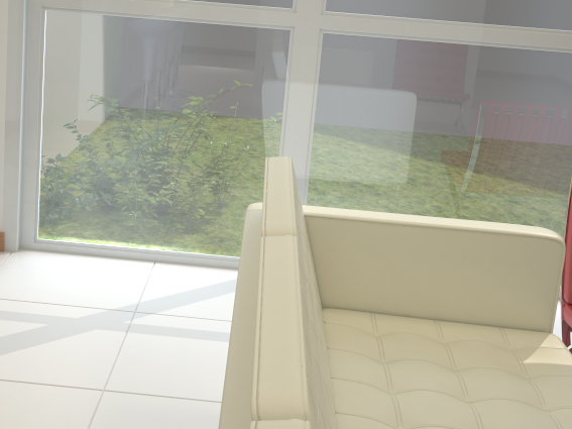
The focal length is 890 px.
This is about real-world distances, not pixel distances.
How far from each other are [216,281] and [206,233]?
0.89 ft

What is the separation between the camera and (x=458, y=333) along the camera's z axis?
9.08ft

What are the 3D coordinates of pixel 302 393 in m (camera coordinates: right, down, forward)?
(0.02, 0.24, 1.24)

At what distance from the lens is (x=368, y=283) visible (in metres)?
2.81

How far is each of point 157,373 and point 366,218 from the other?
1.03m

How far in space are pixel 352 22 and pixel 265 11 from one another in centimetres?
40

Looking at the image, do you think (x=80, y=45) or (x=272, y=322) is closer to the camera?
(x=272, y=322)

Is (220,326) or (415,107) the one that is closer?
(220,326)

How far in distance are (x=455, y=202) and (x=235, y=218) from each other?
1.05 m

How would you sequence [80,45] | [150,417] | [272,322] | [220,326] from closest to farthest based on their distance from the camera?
1. [272,322]
2. [150,417]
3. [220,326]
4. [80,45]

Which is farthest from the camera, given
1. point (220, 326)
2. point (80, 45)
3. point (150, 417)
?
point (80, 45)

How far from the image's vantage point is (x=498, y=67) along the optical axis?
415 centimetres

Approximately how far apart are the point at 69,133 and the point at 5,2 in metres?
0.68

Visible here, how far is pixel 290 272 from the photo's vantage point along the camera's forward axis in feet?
5.55

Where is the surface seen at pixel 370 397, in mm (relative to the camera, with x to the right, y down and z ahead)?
(208, 451, 2289)

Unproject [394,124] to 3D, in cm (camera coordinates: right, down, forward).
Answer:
(51, -42, 422)

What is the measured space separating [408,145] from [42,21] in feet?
5.95

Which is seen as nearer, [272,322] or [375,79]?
[272,322]

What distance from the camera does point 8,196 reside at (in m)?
4.23

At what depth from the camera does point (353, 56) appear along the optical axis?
13.5ft

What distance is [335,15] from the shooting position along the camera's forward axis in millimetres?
4069

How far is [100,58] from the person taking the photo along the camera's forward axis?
4115 millimetres

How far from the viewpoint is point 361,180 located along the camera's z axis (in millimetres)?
4291
